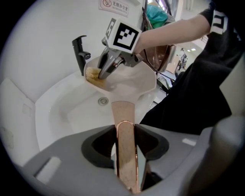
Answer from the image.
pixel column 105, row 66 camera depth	16 centimeters
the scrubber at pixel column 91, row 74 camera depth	17 centimeters
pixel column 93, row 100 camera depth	29 centimeters
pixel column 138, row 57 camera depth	18 centimeters
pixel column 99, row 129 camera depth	7 centimeters
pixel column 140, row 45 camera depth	14 centimeters
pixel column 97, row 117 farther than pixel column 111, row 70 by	7 centimeters
